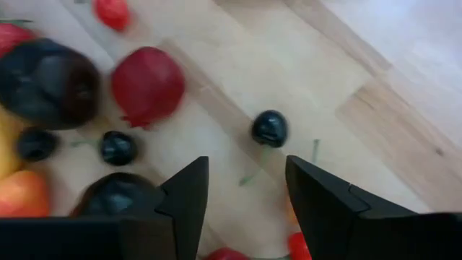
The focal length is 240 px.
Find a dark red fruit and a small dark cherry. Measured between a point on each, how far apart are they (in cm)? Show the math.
Dark red fruit: at (148, 86), depth ~ 13.5 cm
Small dark cherry: at (268, 128), depth ~ 14.7 cm
Difference in the image plane ~ 7.5 cm
Depth difference = 14.7 - 13.5 = 1.2 cm
Distance = sqrt(difference in the image plane**2 + depth difference**2) = sqrt(7.5**2 + 1.2**2) = 7.6 cm
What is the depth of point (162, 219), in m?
0.054
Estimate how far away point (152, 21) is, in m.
0.181
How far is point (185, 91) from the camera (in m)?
0.172
